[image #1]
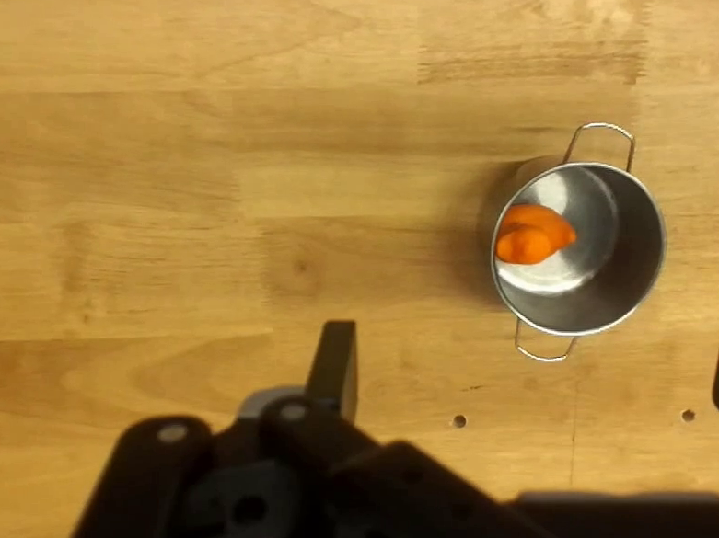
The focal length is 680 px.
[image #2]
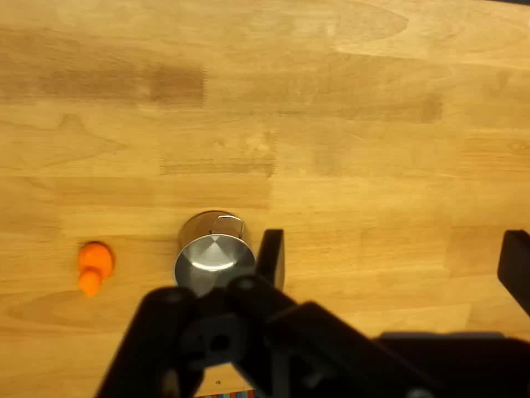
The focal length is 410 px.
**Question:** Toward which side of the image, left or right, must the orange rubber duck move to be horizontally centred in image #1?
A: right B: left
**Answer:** B: left

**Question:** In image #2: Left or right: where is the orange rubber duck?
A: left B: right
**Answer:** A: left

